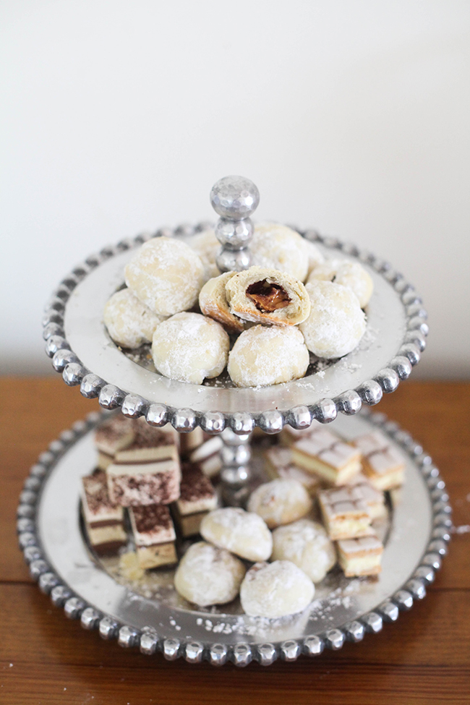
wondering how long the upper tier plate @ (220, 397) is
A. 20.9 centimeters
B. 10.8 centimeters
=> A
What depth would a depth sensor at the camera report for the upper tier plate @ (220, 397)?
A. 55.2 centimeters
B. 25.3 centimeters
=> A
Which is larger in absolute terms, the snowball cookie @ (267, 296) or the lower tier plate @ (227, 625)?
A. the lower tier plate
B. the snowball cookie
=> A
